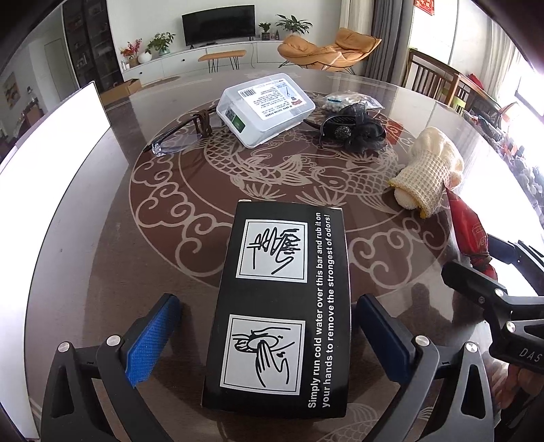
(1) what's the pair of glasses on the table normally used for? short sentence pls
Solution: They are worn over the eyes, usually to help someone see better.
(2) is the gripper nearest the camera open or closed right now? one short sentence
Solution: The gripper is open.
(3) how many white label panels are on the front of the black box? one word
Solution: Two
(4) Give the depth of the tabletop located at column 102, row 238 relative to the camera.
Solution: 13.8 cm.
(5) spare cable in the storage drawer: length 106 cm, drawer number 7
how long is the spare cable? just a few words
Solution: 106 cm long
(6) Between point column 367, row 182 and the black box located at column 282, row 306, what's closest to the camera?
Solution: The black box located at column 282, row 306.
